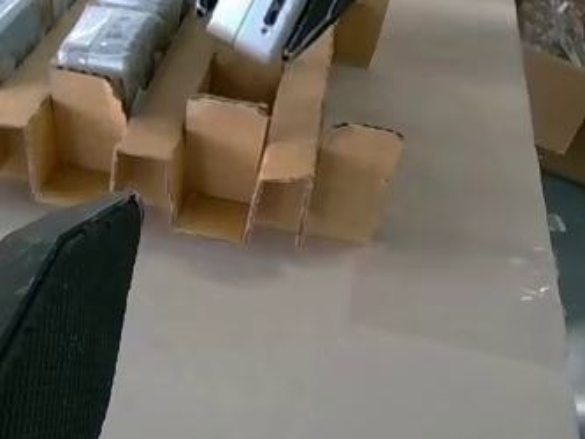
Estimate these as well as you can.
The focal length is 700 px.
**Tell me the distance from the viewpoint to point 158,306. Give it in centimeters. Tell me briefly.**
It's about 21.0 cm away.

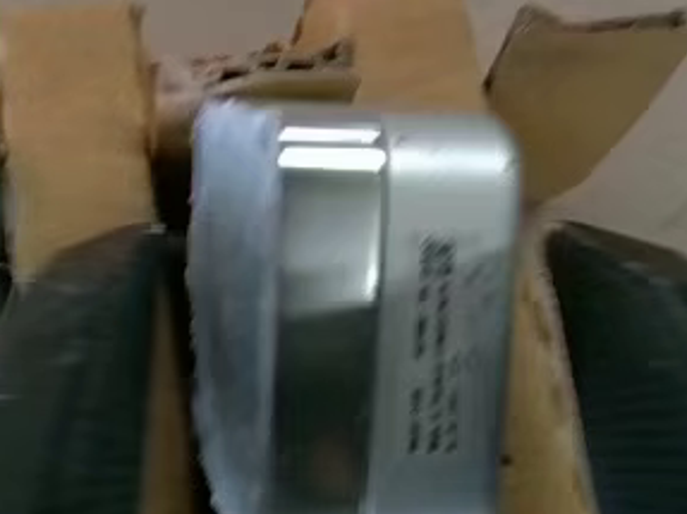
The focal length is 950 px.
**Tell me the distance from the viewpoint to point 618,333. Give it in centimeters. Tell me briefly.**
It's about 8.9 cm away.

